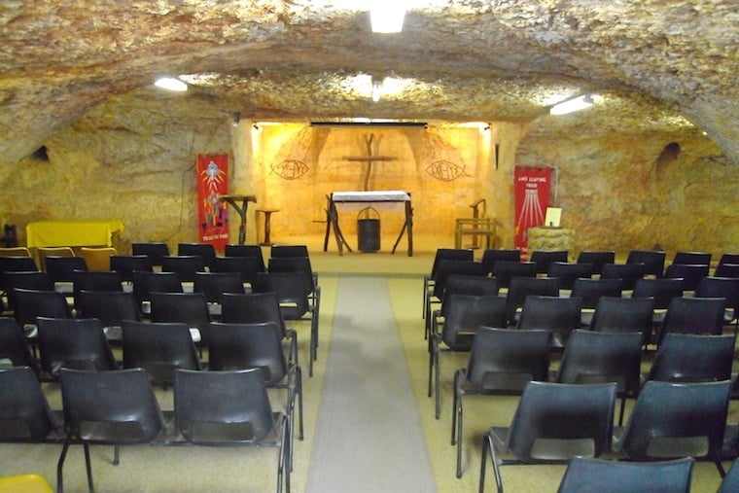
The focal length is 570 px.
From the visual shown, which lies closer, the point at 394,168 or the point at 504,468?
the point at 504,468

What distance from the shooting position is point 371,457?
320cm

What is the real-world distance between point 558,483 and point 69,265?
15.4ft

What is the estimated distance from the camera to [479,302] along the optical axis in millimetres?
3812

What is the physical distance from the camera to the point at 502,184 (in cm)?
1052

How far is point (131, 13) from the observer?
3525mm

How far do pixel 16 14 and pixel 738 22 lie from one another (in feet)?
14.2

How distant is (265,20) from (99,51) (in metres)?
1.24

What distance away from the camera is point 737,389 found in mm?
3232

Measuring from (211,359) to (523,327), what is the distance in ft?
6.69

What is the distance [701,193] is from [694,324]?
24.6 feet

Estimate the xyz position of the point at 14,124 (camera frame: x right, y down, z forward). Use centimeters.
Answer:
(-314, -107, 502)

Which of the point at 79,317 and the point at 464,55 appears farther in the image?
the point at 464,55

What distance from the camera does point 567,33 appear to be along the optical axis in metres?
4.15

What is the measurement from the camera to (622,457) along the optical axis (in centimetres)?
260

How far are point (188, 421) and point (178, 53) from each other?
3.19m

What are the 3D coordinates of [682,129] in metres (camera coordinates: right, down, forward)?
(4.99, -1.86, 9.07)

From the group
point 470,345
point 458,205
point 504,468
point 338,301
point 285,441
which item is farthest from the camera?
point 458,205

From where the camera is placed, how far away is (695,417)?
2.42 metres

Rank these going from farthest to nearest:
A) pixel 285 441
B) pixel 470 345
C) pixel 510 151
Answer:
pixel 510 151
pixel 470 345
pixel 285 441

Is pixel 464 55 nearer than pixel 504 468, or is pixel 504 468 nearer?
pixel 504 468

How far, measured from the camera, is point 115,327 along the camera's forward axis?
4.14 metres

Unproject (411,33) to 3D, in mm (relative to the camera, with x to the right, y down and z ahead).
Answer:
(336, -1692, 4516)
